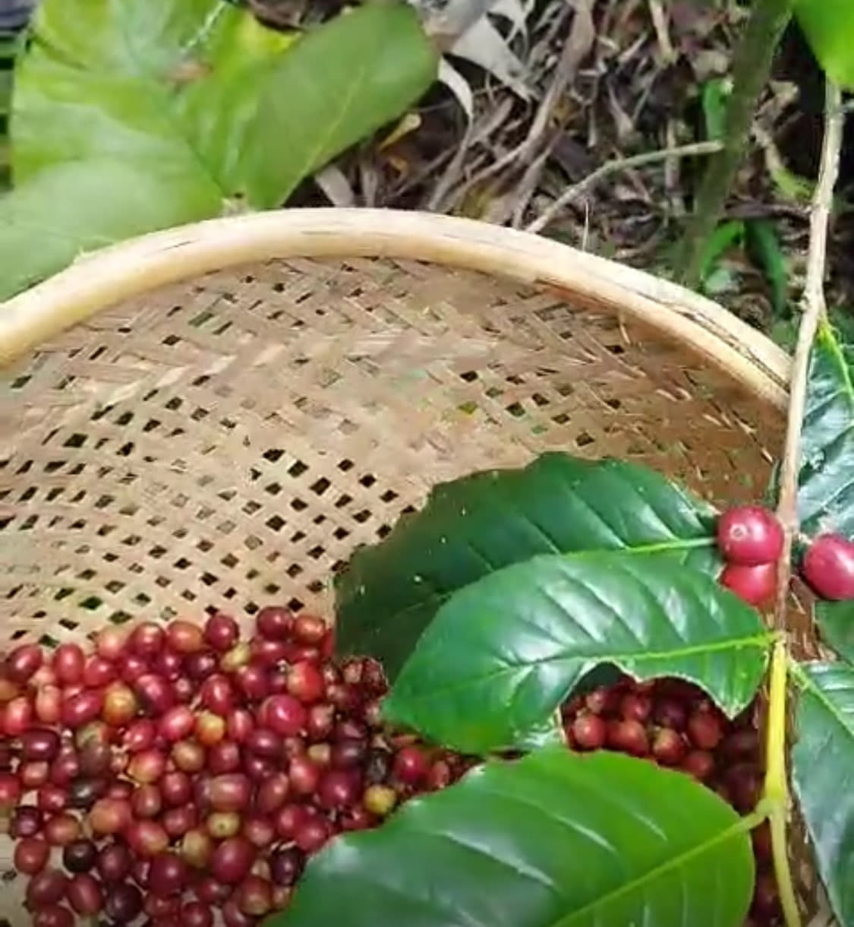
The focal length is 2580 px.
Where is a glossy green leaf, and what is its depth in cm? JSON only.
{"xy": [565, 639], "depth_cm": 57.7}
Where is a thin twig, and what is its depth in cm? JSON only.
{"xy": [808, 336], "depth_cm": 65.0}
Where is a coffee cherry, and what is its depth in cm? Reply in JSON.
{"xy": [749, 536], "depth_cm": 62.0}
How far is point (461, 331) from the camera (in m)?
0.74
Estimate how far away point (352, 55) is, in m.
0.83
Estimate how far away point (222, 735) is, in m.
0.82
